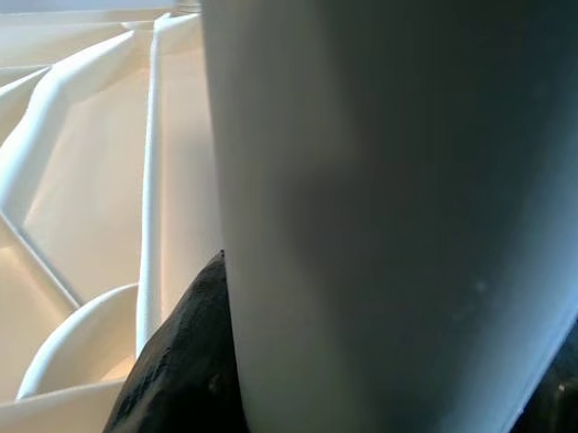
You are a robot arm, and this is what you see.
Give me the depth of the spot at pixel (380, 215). Around 45 mm.
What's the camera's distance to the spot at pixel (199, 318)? Around 67 mm.
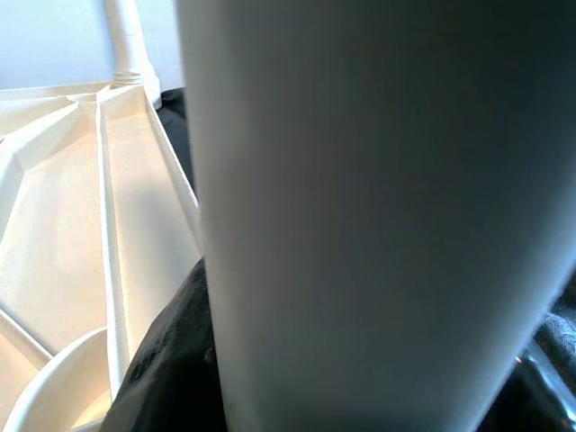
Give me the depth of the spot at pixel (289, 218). Around 45 mm.
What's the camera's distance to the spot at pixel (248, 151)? Around 44 mm.
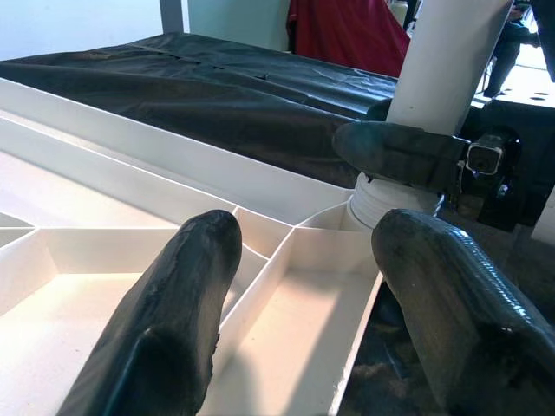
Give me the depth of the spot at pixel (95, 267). Around 179 mm.
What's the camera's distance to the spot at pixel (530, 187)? Around 136 mm.
